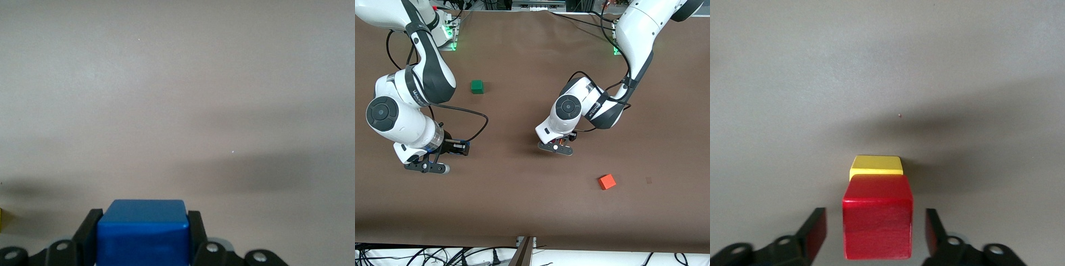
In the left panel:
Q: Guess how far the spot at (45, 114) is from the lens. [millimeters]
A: 398 millimeters
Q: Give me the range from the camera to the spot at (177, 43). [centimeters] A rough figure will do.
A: 37 centimeters
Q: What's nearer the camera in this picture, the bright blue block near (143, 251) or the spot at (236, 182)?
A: the bright blue block near (143, 251)
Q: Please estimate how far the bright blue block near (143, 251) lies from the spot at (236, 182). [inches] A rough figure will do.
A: 11 inches
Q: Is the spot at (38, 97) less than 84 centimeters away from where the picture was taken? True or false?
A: true
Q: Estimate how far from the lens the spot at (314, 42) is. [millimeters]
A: 353 millimeters
